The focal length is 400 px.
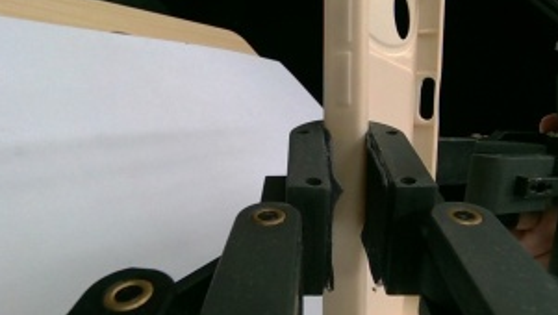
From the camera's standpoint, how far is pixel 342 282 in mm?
110

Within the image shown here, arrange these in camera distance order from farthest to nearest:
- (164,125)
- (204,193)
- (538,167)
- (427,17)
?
1. (164,125)
2. (204,193)
3. (427,17)
4. (538,167)

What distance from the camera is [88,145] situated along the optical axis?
11.71 inches

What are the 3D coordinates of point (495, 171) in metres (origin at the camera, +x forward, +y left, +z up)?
(0.151, -0.086, -0.006)

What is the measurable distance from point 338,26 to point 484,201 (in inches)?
3.96

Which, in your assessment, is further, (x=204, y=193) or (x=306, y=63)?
(x=306, y=63)

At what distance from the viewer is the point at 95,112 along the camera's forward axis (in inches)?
12.83

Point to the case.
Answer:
[384,47]

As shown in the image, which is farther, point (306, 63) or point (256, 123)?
point (306, 63)

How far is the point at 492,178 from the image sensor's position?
0.152m

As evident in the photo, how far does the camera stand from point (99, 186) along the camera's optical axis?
278 mm

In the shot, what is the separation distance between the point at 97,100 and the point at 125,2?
2.409 feet

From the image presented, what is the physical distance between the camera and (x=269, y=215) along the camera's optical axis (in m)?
0.077

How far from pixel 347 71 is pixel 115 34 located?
377 millimetres

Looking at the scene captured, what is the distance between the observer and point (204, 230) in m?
0.304

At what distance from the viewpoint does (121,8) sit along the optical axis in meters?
0.508

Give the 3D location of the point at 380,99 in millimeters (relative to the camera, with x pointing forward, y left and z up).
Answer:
(169, -44, 25)

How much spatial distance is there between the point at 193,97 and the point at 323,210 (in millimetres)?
359
